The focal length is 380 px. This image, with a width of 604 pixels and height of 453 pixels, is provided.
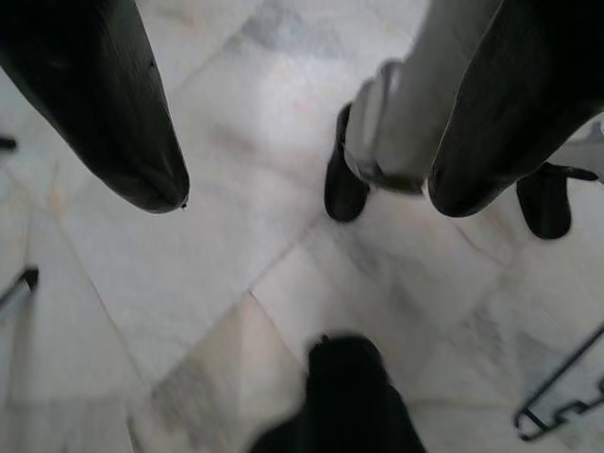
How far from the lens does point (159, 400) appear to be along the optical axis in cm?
58.5

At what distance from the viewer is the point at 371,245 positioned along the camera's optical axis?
0.594 metres

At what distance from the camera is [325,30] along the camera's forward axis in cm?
61.1

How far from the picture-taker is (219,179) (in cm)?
60.8

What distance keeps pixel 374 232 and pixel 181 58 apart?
42.6 centimetres

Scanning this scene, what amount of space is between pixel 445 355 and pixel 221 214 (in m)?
0.417

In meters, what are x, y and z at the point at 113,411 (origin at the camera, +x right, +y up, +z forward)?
(-0.294, -0.282, 0.584)

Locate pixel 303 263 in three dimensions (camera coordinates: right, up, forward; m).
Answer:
(0.004, -0.049, 0.593)

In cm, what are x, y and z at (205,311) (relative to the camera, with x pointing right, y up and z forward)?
(-15.1, -12.5, 59.2)

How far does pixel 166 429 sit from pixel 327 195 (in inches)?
17.49

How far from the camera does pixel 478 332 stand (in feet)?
1.907

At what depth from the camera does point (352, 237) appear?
595 millimetres

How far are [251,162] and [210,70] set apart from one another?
16.8 cm

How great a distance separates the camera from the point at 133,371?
0.589 m

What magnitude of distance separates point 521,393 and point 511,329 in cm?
9.6

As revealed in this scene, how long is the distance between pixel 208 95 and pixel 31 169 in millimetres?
322

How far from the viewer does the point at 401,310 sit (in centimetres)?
58.6

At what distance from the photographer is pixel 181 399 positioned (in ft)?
1.917
